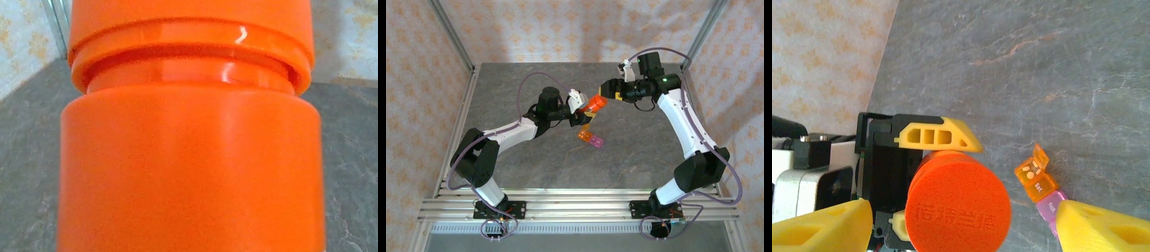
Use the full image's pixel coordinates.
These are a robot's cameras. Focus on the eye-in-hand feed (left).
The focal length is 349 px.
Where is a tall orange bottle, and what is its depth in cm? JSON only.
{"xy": [187, 209], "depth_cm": 4.9}
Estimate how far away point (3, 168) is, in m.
0.448
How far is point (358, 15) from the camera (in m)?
0.545
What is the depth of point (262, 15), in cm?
5.5
